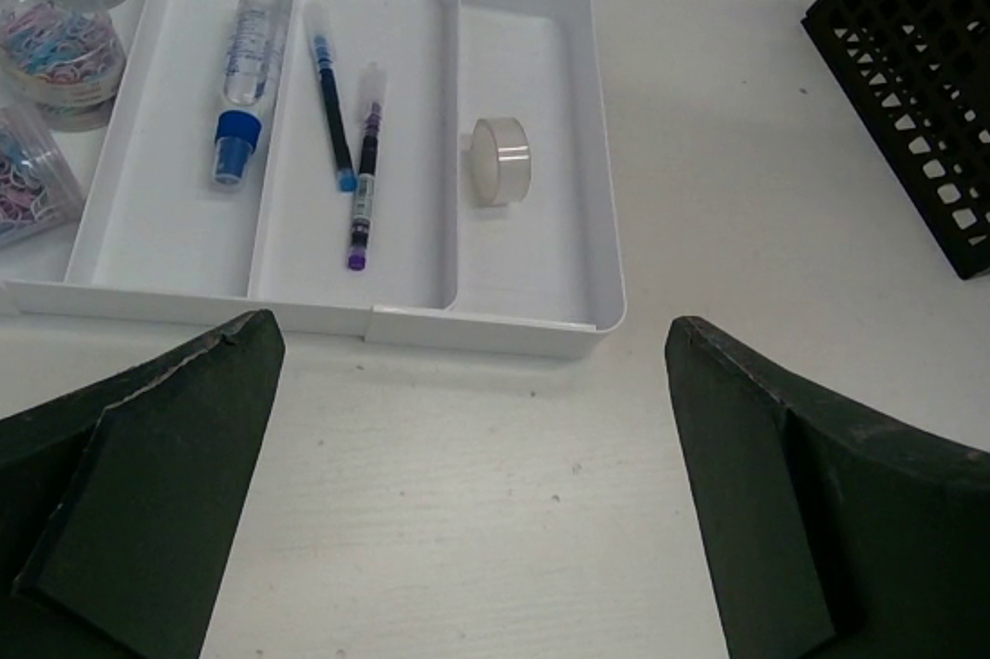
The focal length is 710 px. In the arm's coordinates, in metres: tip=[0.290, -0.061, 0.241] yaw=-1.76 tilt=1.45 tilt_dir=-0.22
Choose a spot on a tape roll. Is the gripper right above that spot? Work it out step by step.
Tape roll: at (499, 148)
Going straight down, the gripper lands at: (354, 527)
Gap right in the picture ≈ 0.053 m
Gap up in the picture ≈ 0.196 m
Picture right, in the arm's axes = (cos(yaw), sin(yaw)) = (cos(-1.76), sin(-1.76)) = (-0.188, -0.982)
Picture up, in the arm's axes = (-sin(yaw), cos(yaw)) = (0.982, -0.188)
Move = gap right × picture right + gap up × picture up = 0.053 × (-0.188, -0.982) + 0.196 × (0.982, -0.188) = (0.183, -0.089) m
Goal = tip + move = (0.290, -0.061) + (0.183, -0.089) = (0.473, -0.150) m
Distance to move = √(0.183² + (-0.089)²) = 0.203 m
Lined up (within 0.02 m)? 0.203 ≥ 0.02, so no
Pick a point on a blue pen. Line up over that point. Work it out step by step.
Blue pen: at (315, 13)
Going straight down, the gripper lands at: (354, 527)
Gap right in the picture ≈ -0.064 m
Gap up in the picture ≈ 0.314 m
Picture right, in the arm's axes = (cos(yaw), sin(yaw)) = (cos(-1.76), sin(-1.76)) = (-0.188, -0.982)
Picture up, in the arm's axes = (-sin(yaw), cos(yaw)) = (0.982, -0.188)
Move = gap right × picture right + gap up × picture up = -0.064 × (-0.188, -0.982) + 0.314 × (0.982, -0.188) = (0.320, 0.004) m
Goal = tip + move = (0.290, -0.061) + (0.320, 0.004) = (0.610, -0.057) m
Distance to move = √(0.320² + 0.004²) = 0.320 m
Lined up already (within 0.02 m)? 0.320 ≥ 0.02, so no
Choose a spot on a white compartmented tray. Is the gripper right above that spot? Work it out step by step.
White compartmented tray: at (476, 40)
Going straight down, the gripper lands at: (354, 527)
Gap right in the picture ≈ 0.046 m
Gap up in the picture ≈ 0.323 m
Picture right, in the arm's axes = (cos(yaw), sin(yaw)) = (cos(-1.76), sin(-1.76)) = (-0.188, -0.982)
Picture up, in the arm's axes = (-sin(yaw), cos(yaw)) = (0.982, -0.188)
Move = gap right × picture right + gap up × picture up = 0.046 × (-0.188, -0.982) + 0.323 × (0.982, -0.188) = (0.309, -0.106) m
Goal = tip + move = (0.290, -0.061) + (0.309, -0.106) = (0.599, -0.167) m
Distance to move = √(0.309² + (-0.106)²) = 0.327 m
Lined up (within 0.02 m)? 0.327 ≥ 0.02, so no
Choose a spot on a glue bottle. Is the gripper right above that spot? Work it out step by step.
Glue bottle: at (253, 58)
Going straight down, the gripper lands at: (354, 527)
Gap right in the picture ≈ -0.089 m
Gap up in the picture ≈ 0.242 m
Picture right, in the arm's axes = (cos(yaw), sin(yaw)) = (cos(-1.76), sin(-1.76)) = (-0.188, -0.982)
Picture up, in the arm's axes = (-sin(yaw), cos(yaw)) = (0.982, -0.188)
Move = gap right × picture right + gap up × picture up = -0.089 × (-0.188, -0.982) + 0.242 × (0.982, -0.188) = (0.254, 0.042) m
Goal = tip + move = (0.290, -0.061) + (0.254, 0.042) = (0.544, -0.019) m
Distance to move = √(0.254² + 0.042²) = 0.257 m
Lined up (within 0.02 m)? 0.257 ≥ 0.02, so no
